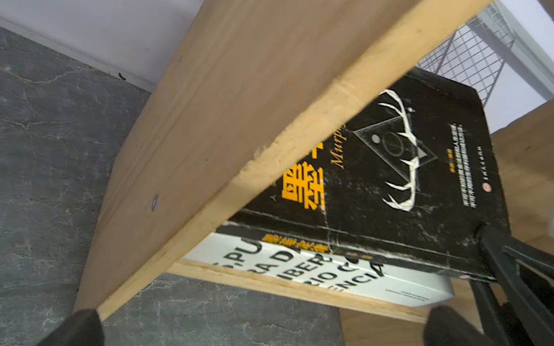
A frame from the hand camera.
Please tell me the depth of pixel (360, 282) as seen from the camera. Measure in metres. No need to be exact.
About 0.24 metres from the camera.
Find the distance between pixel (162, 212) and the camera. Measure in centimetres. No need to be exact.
That's 18 centimetres.
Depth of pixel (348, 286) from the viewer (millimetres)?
Roughly 252 millimetres from the viewpoint.
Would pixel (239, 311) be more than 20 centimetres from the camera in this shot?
yes
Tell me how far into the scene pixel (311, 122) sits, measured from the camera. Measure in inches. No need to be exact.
4 inches from the camera.
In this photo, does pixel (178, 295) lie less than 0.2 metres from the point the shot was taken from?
no
